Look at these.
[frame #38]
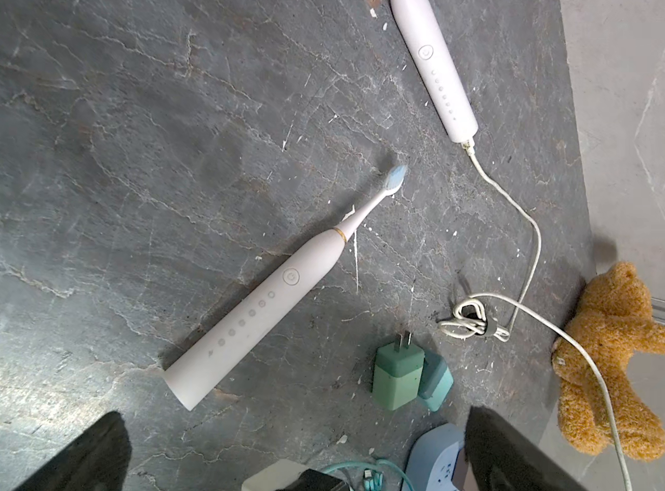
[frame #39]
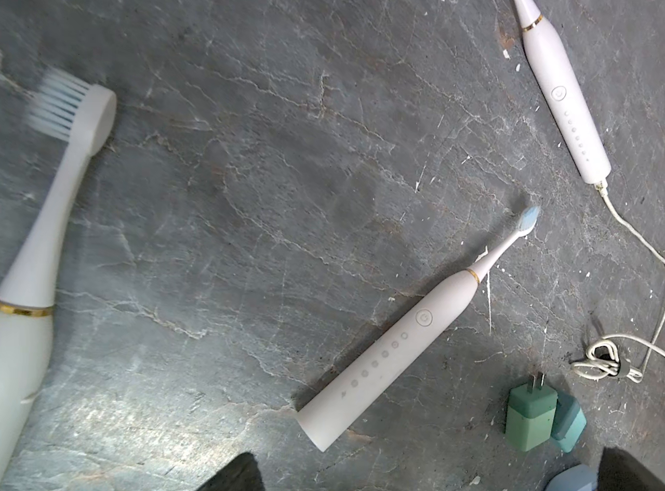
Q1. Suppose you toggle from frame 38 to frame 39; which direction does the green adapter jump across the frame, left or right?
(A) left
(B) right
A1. B

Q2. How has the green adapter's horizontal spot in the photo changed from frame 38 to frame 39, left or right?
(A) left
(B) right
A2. B

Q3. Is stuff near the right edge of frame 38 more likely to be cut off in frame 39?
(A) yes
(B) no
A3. A

